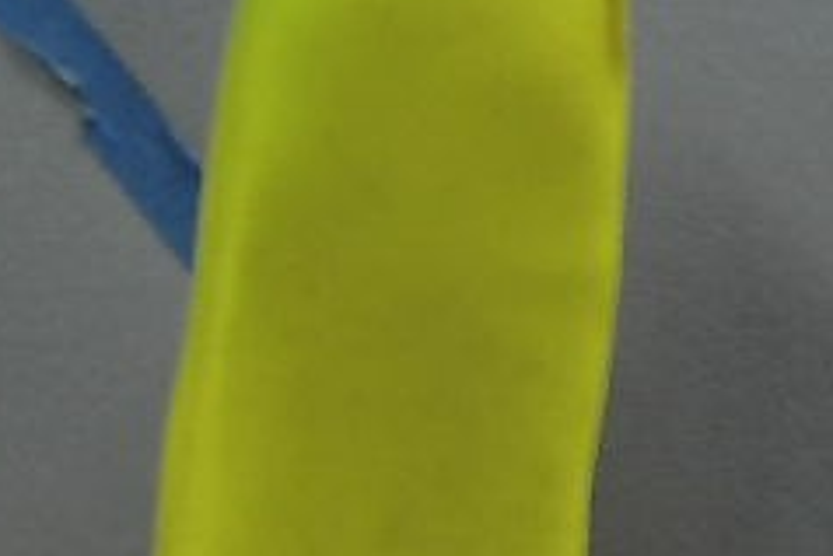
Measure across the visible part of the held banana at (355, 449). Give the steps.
Actual size: about 3.4 cm
Edges: (171, 435), (593, 468)
Apparent size = sqrt((593 - 171)^2 + (468 - 435)^2) = 423 px
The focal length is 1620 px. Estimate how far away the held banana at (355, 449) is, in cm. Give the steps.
Distance = focal length * actual size / apparent size = 1620 * 3.4 / 423 = 13.0 cm
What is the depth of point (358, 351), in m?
0.123
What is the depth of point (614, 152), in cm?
12.5
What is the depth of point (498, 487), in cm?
12.5
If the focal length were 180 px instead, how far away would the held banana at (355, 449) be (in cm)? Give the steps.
Distance = focal length * actual size / apparent size = 180 * 3.4 / 423 = 1.4 cm
